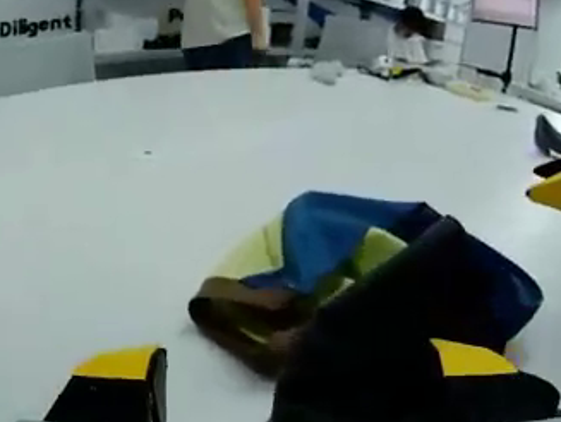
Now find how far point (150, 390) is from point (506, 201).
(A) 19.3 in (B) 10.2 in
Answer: (A) 19.3 in
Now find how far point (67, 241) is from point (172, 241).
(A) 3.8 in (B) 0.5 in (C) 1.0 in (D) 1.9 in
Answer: (A) 3.8 in
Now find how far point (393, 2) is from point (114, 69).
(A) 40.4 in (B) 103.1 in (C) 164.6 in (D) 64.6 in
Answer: (B) 103.1 in
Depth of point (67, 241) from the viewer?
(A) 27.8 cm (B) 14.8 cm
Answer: (A) 27.8 cm
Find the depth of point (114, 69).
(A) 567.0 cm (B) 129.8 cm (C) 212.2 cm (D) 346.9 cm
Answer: (C) 212.2 cm
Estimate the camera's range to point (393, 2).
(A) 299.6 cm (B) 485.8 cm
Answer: (A) 299.6 cm
